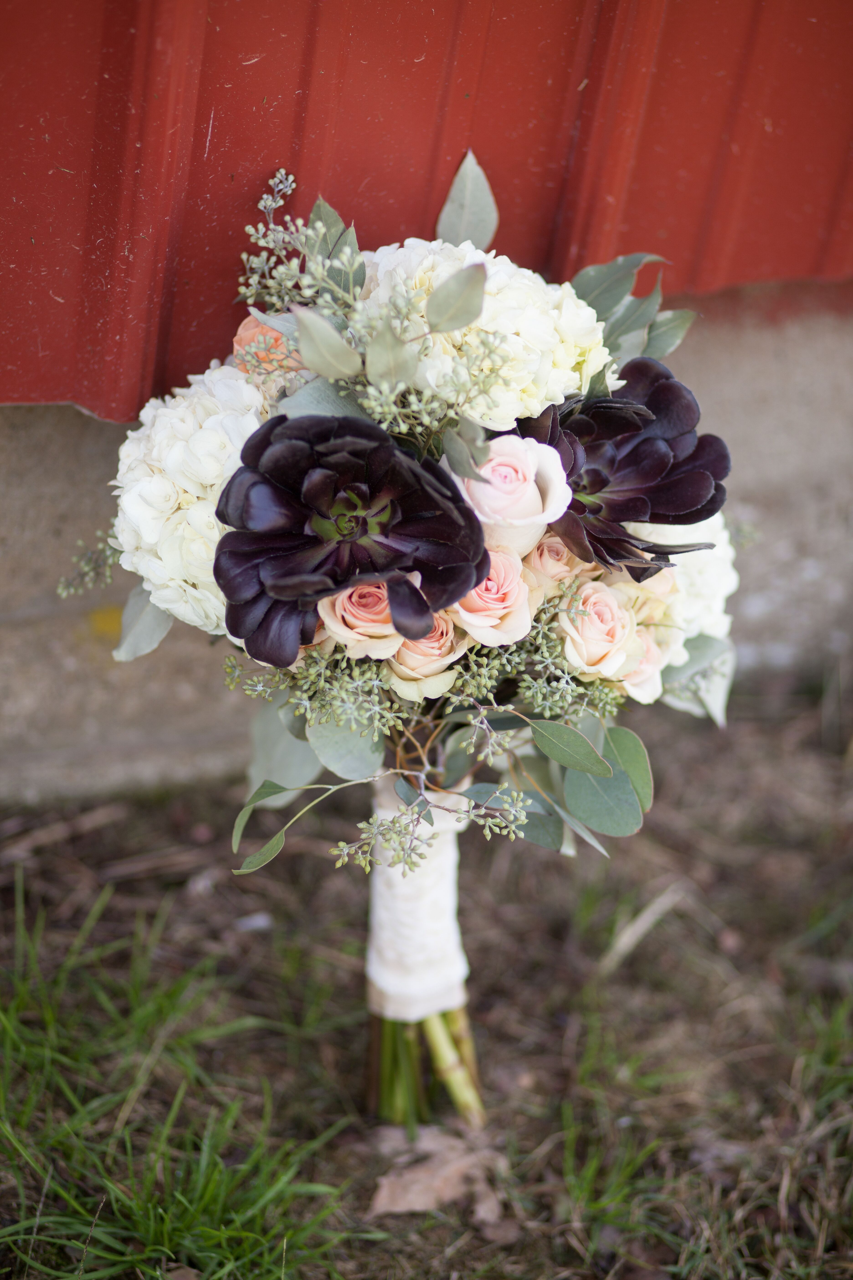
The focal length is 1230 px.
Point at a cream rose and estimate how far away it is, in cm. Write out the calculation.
Position in the image: (518, 493)
Opposite edges: (505, 550), (530, 440)
Span in the image = √((530 − 505)² + (550 − 440)²) = 113 px
Physical span ≈ 4.3 cm
Distance from the camera = focal length × physical span ÷ span in the image = 1230 × 4.3 ÷ 113 = 46.8 cm
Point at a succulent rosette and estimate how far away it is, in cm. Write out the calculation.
Position in the image: (337, 533)
Opposite edges: (216, 548), (477, 520)
Span in the image = √((477 − 216)² + (548 − 520)²) = 262 px
Physical span ≈ 10.1 cm
Distance from the camera = focal length × physical span ÷ span in the image = 1230 × 10.1 ÷ 262 = 47.4 cm
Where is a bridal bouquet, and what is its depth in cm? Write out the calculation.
Position in the image: (438, 561)
Opposite edges: (461, 169), (476, 1121)
Span in the image = √((476 − 461)² + (1121 − 169)²) = 952 px
Physical span ≈ 39.4 cm
Distance from the camera = focal length × physical span ÷ span in the image = 1230 × 39.4 ÷ 952 = 50.9 cm
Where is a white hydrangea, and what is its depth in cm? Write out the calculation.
Position in the image: (183, 489)
Opposite edges: (163, 607), (214, 361)
Span in the image = √((214 − 163)² + (607 − 361)²) = 251 px
Physical span ≈ 10.2 cm
Distance from the camera = focal length × physical span ÷ span in the image = 1230 × 10.2 ÷ 251 = 50.0 cm
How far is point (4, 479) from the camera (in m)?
0.705
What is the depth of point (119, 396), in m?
0.605
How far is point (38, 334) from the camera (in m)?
0.594
